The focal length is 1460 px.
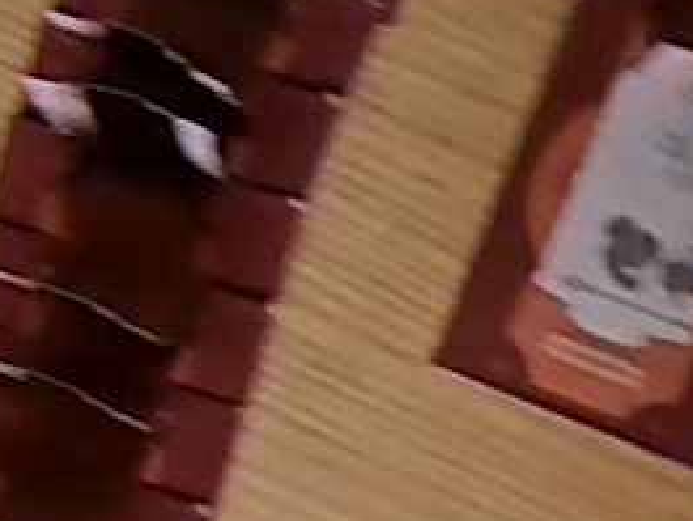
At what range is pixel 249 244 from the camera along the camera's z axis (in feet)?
0.877

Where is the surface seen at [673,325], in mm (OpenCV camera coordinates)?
(58, 12, 262)

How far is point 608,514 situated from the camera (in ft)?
0.885

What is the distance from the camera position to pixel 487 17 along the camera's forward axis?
264 millimetres

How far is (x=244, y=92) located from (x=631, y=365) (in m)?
0.085

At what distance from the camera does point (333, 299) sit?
0.886 ft

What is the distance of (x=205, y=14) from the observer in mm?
260

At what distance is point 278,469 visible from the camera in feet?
0.901

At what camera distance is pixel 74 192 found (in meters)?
0.259

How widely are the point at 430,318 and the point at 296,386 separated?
0.028 metres

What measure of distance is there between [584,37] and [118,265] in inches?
3.61

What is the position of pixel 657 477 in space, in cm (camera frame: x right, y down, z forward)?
(5.7, 4.0, 26.8)

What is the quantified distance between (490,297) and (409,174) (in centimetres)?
2.7

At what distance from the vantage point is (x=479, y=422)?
10.59 inches

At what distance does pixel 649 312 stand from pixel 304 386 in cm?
6.4

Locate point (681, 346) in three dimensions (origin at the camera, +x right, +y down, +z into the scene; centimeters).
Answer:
(6.0, 1.6, 26.2)

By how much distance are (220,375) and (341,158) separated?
0.149 feet

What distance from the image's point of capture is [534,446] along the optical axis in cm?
26.9
